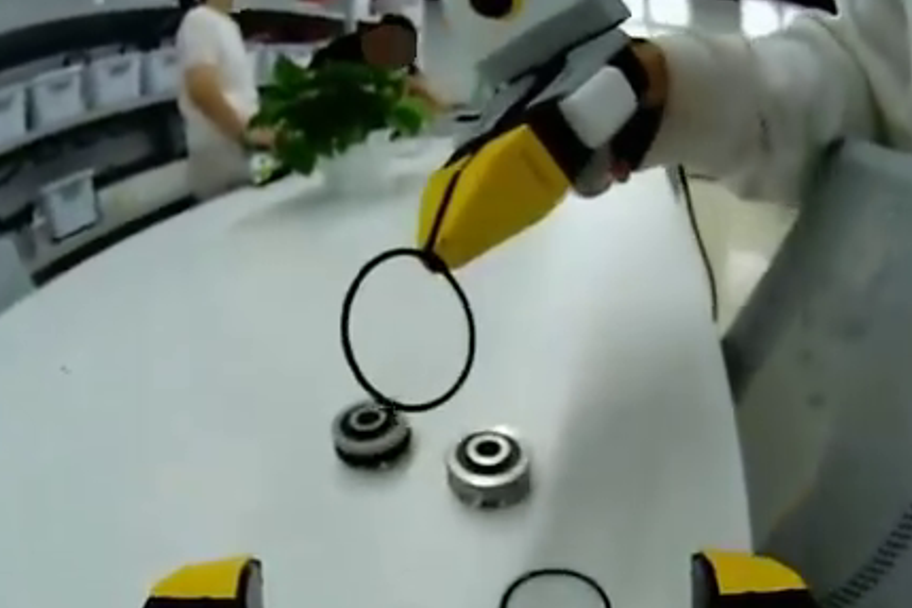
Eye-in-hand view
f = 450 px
How wide does the hand have to open to take the small metal wheel at x=368, y=430 in centimetres? Format: JSON
Answer: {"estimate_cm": 4}
Tell which is farther away: the small metal wheel at x=368, y=430 or the green plant at x=322, y=111. Format: JSON
Answer: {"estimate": "green plant"}
